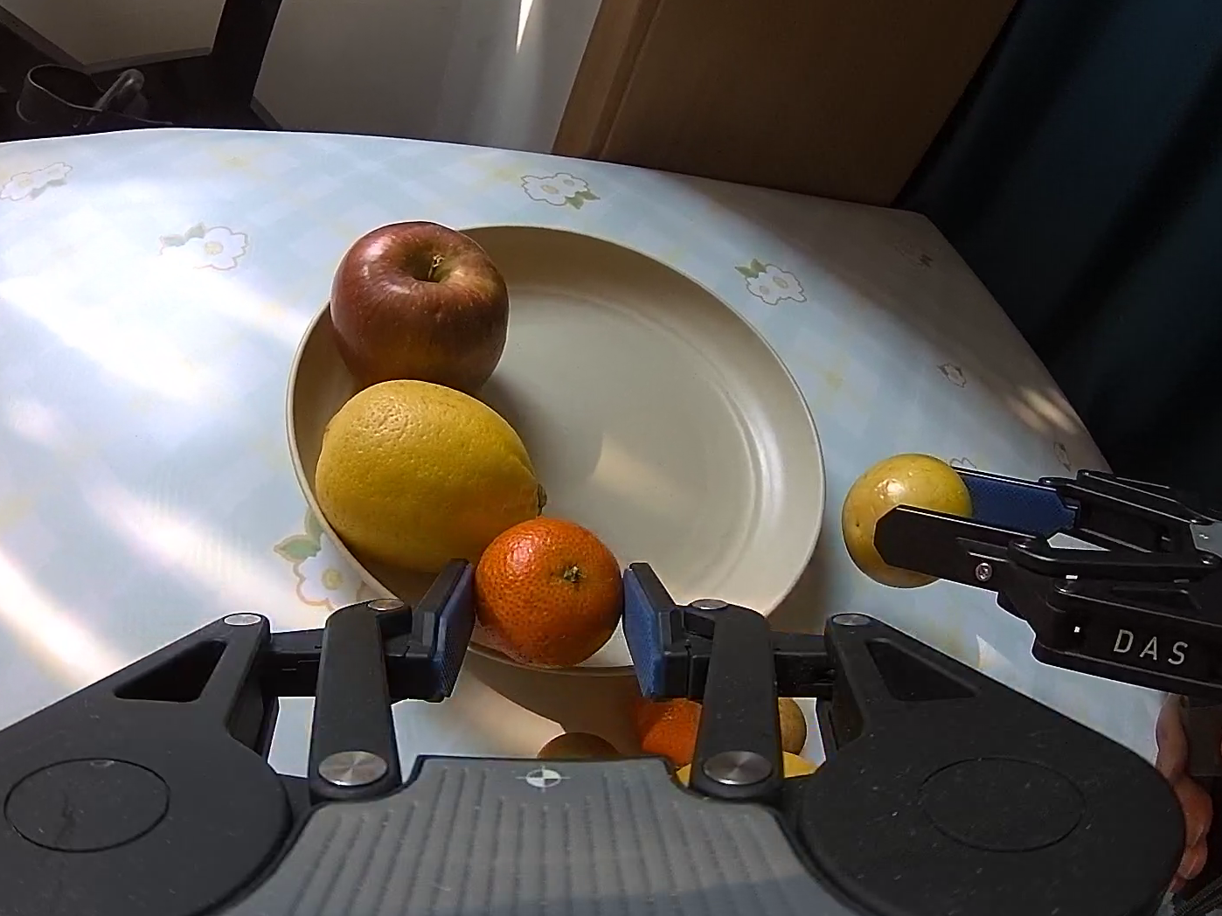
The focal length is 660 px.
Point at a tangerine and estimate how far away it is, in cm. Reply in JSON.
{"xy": [547, 588], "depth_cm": 14.0}
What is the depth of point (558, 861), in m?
0.05
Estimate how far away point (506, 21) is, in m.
0.63
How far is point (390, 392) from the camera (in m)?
0.18
